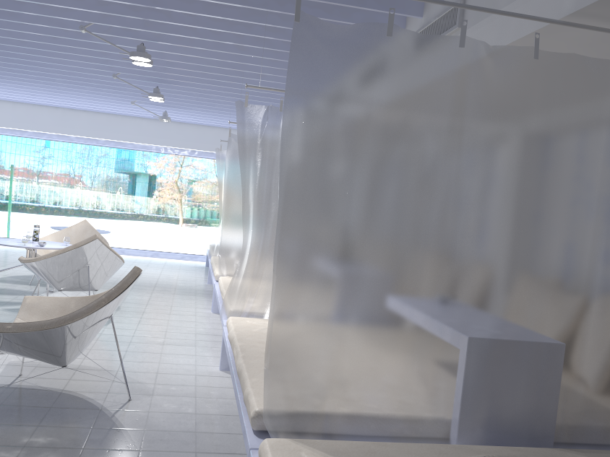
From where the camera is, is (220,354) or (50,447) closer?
(50,447)

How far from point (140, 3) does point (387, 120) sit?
9.24 feet

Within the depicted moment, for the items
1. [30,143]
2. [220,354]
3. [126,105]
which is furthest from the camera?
[30,143]

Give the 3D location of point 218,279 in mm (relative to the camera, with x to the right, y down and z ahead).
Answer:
(-871, 518, 6460)

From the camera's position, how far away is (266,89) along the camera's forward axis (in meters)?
4.43

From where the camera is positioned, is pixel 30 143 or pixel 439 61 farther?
pixel 30 143

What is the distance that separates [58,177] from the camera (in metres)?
12.8

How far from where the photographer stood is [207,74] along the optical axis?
22.8 feet

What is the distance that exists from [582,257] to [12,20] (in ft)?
15.8

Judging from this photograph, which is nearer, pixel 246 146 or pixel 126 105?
pixel 246 146

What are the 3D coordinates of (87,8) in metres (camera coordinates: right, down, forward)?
(-1.59, -1.61, 4.72)

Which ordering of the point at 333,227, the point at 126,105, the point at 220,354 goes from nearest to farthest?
the point at 333,227 → the point at 220,354 → the point at 126,105

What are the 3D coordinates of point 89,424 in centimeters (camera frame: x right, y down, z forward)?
(-107, 97, 317)

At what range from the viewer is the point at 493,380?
2.42 m

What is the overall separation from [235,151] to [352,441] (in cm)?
474

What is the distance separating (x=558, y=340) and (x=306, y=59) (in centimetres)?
145

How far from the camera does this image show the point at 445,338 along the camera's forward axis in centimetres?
242

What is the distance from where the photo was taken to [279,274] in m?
2.28

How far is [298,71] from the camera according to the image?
7.34 feet

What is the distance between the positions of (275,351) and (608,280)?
1319 mm

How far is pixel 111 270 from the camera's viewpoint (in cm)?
594

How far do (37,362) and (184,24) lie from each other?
104 inches

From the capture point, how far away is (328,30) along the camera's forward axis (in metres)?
2.26
